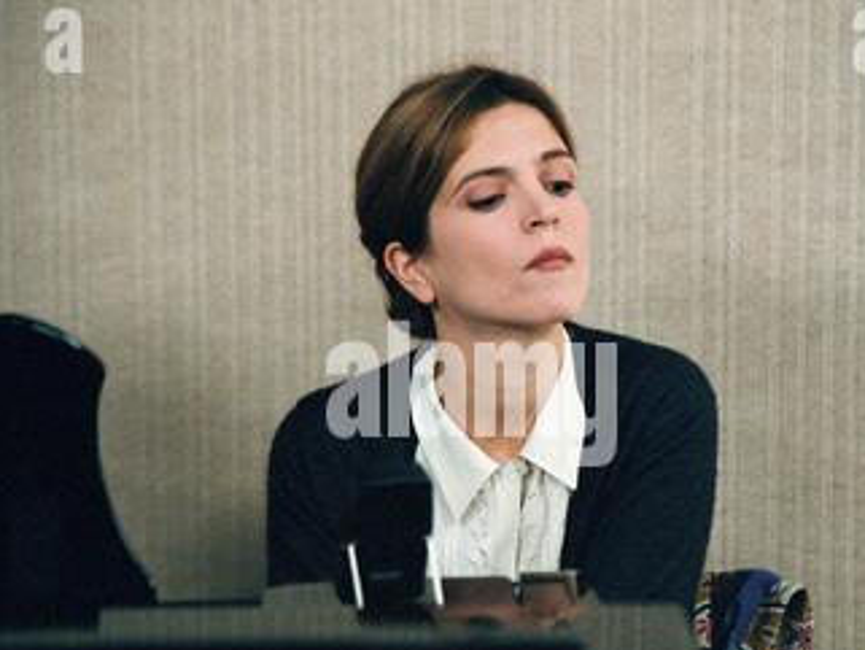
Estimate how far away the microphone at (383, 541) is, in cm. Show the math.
Edges: (388, 460), (380, 620)
Physical size across the line of sight ≈ 10.8 cm
Apparent size = √((388 − 380)² + (620 − 460)²) = 160 px
Focal length ≈ 3550 px
Distance = focal length × physical size / apparent size = 3550 × 10.8 / 160 = 239.6 cm
